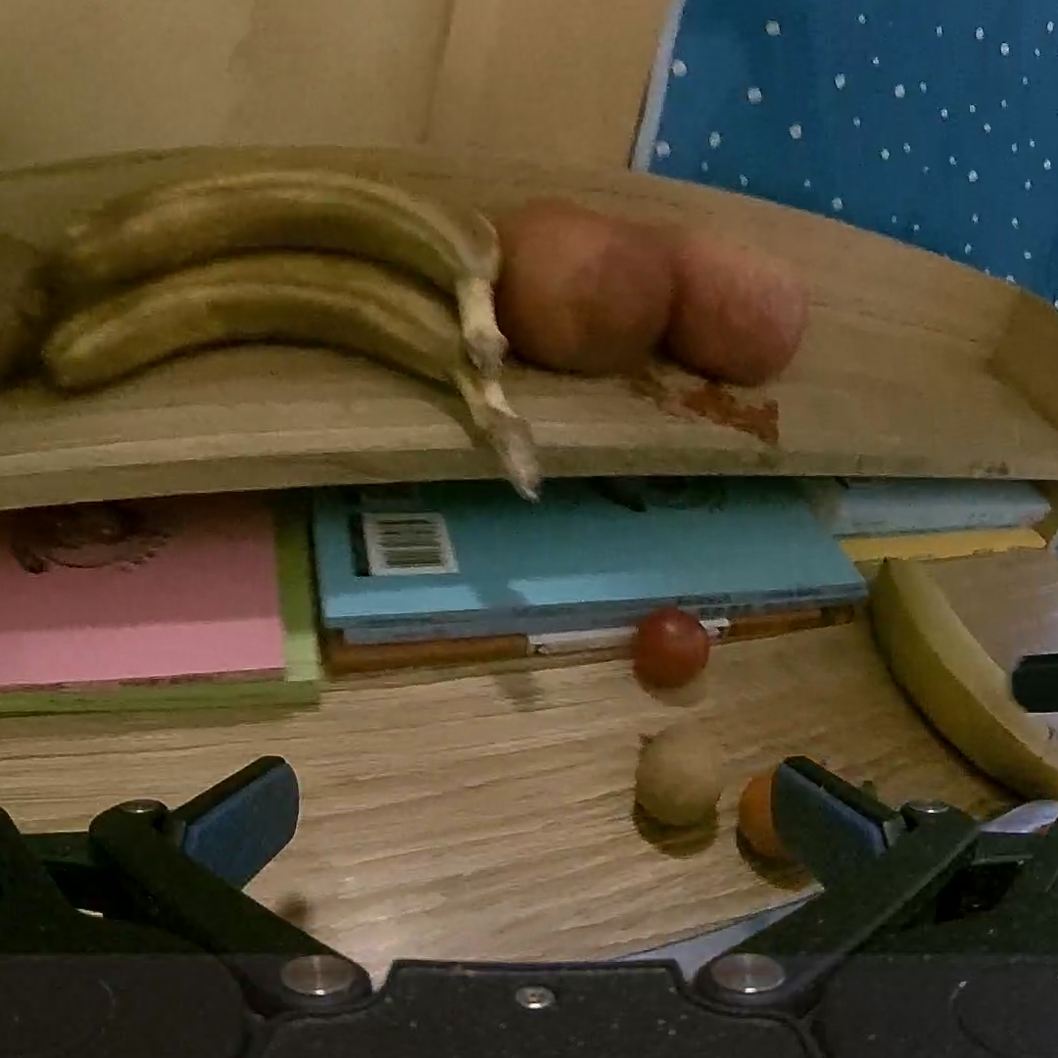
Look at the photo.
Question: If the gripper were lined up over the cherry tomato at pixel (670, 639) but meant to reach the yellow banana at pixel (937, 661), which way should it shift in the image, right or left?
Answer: right

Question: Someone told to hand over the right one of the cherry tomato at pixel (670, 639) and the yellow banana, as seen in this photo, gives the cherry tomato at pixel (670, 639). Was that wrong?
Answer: yes

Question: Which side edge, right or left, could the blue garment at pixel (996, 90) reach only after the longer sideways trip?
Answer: left

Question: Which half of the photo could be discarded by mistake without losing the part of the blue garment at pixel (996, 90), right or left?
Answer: left

